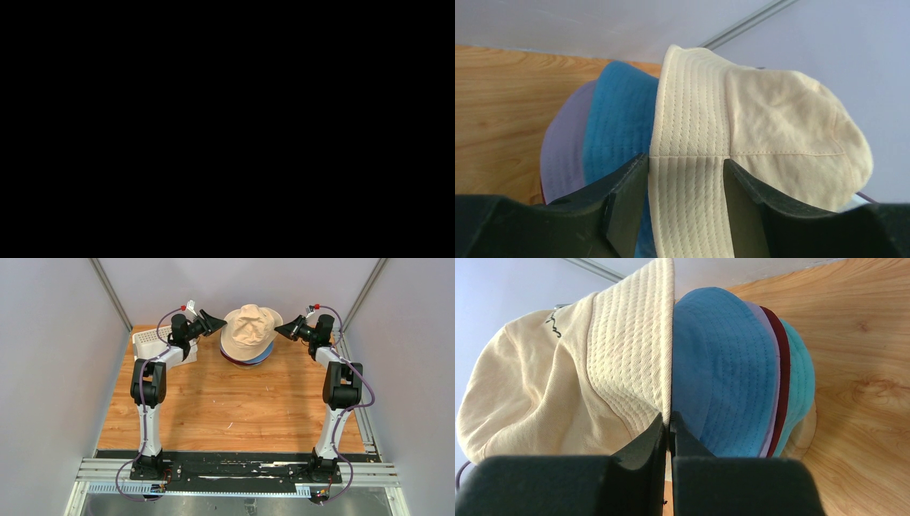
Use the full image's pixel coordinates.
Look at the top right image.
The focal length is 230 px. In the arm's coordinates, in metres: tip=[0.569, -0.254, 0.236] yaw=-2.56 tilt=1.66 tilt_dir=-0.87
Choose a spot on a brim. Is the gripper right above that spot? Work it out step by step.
Brim: at (686, 161)
Where the gripper would land: (685, 160)
Error right in the image ≈ -0.004 m
Error up in the image ≈ -0.007 m
Image right, in the arm's axes = (cos(yaw), sin(yaw)) = (cos(-2.56), sin(-2.56)) = (-0.836, -0.549)
Image up, in the arm's axes = (-sin(yaw), cos(yaw)) = (0.549, -0.836)
Move = error right × image right + error up × image up = -0.004 × (-0.836, -0.549) + (-0.007) × (0.549, -0.836) = (0.000, 0.008) m
Goal = tip + move = (0.569, -0.254) + (0.000, 0.008) = (0.569, -0.246) m
Distance to move = √(0.000² + 0.008²) = 0.008 m
Lined up (within 0.02 m)? 0.008 < 0.02, so yes
